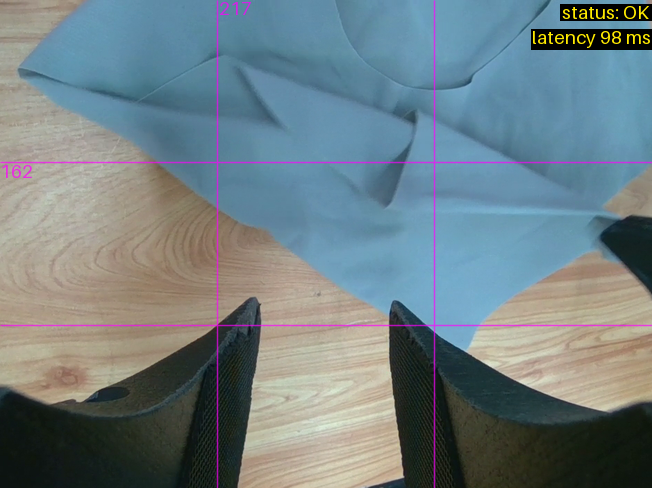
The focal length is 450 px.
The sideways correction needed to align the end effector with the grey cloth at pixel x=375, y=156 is 21 mm to the right.
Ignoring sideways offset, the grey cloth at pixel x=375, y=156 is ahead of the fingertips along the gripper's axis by 72 mm.
